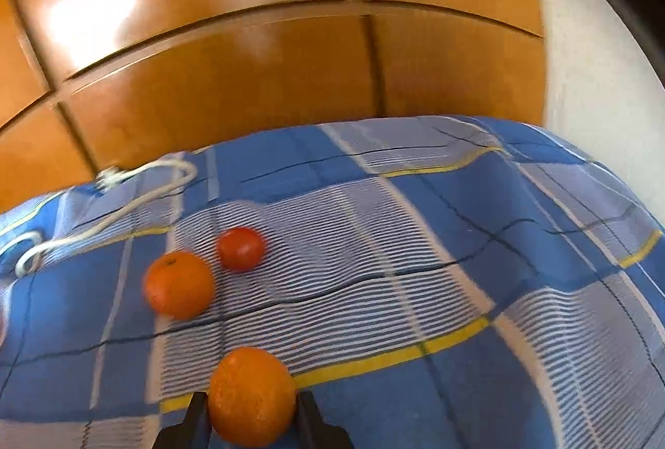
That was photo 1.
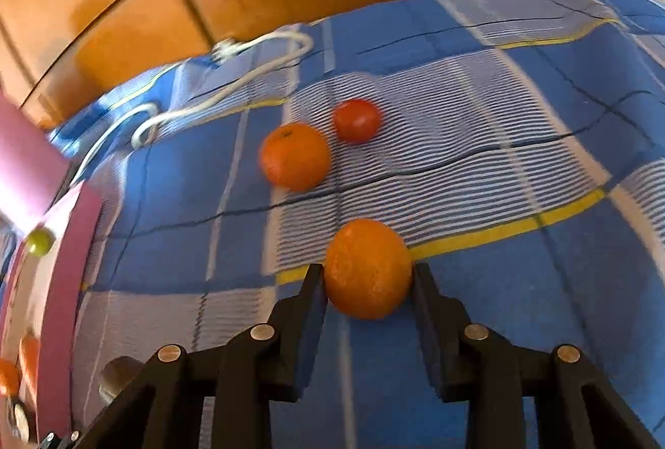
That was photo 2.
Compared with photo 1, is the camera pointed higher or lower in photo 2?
lower

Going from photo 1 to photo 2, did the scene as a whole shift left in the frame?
no

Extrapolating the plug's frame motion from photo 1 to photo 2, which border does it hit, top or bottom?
top

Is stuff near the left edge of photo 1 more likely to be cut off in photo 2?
no

